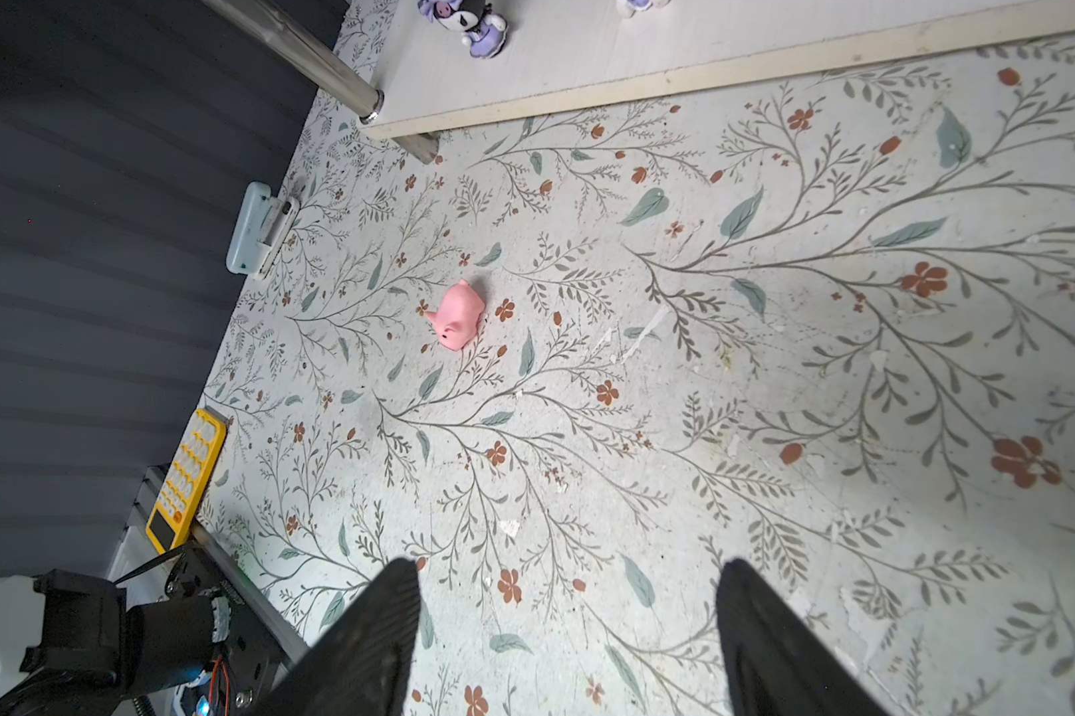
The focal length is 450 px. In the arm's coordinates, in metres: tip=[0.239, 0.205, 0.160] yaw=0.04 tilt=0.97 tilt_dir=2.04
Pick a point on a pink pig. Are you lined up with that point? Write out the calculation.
Pink pig: at (456, 319)
Where the gripper would land if lowered straight down: (727, 545)
Error right in the image ≈ -0.166 m
Error up in the image ≈ 0.139 m
Image right, in the arm's axes = (cos(yaw), sin(yaw)) = (cos(0.04), sin(0.04)) = (0.999, 0.040)
Image up, in the arm's axes = (-sin(yaw), cos(yaw)) = (-0.040, 0.999)
Move = error right * image right + error up * image up = -0.166 * (0.999, 0.040) + 0.139 * (-0.040, 0.999) = (-0.171, 0.132) m
New position = tip + move = (0.239, 0.205) + (-0.171, 0.132) = (0.068, 0.337) m
Length of the move = sqrt((-0.171)^2 + 0.132^2) = 0.216 m
Lined up (within 0.02 m)? 0.216 >= 0.02, so no
